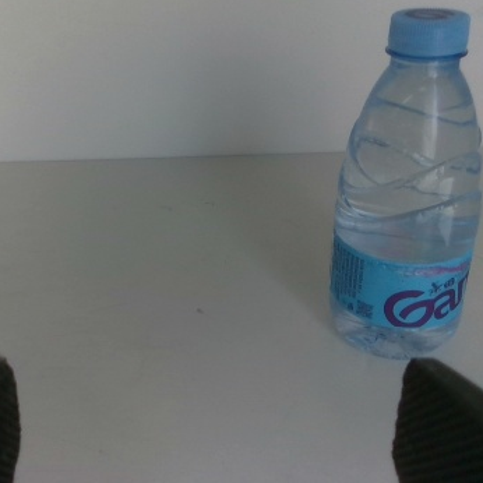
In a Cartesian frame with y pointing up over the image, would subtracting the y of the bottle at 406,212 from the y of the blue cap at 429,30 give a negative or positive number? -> Positive.
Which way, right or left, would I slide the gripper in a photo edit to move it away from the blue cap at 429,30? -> Left.
